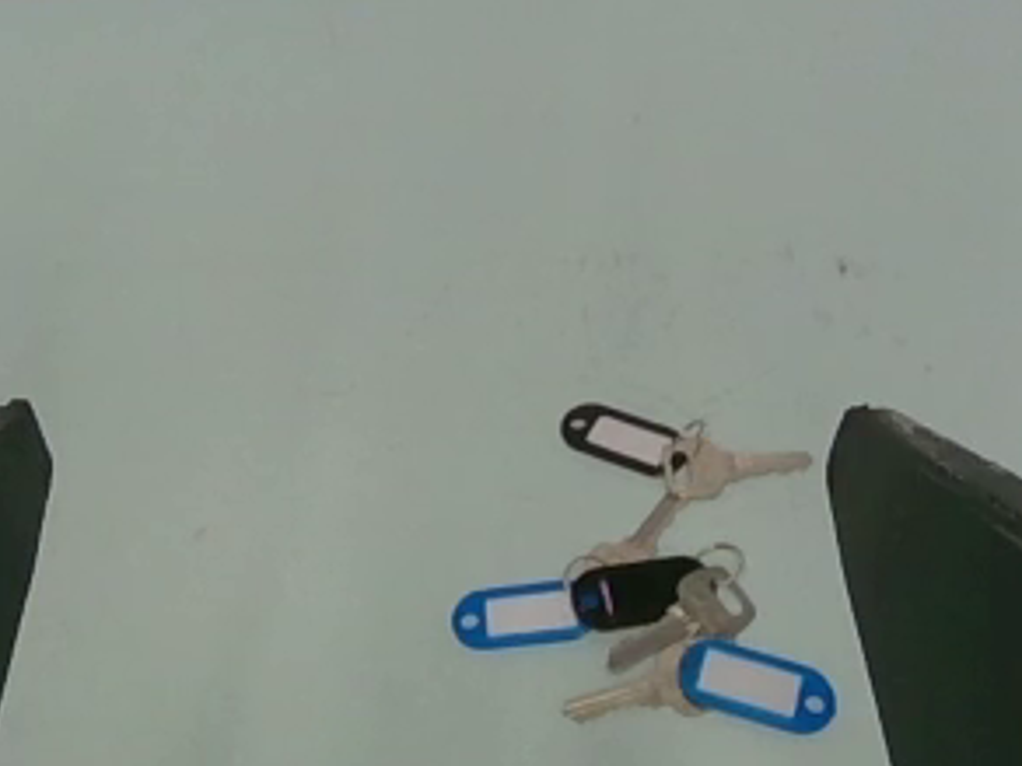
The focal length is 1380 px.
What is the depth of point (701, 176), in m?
0.611
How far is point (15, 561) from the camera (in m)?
0.140
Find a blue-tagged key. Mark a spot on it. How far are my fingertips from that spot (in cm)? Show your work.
Where the fingertips would meet: pixel (435, 433), depth ≈ 14.9 cm
Blue-tagged key: pixel (775, 690), depth ≈ 42.8 cm
Forward = object depth - fingertip depth = 42.8 - 14.9 = 27.9 cm
Right of the fingertips ≈ 10.4 cm
Down from the fingertips ≈ 11.3 cm
Straight-line distance = sqrt(forward^2 + right^2 + down^2) = sqrt(27.9^2 + 10.4^2 + 11.3^2) = 31.8 cm
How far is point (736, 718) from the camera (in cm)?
42.5
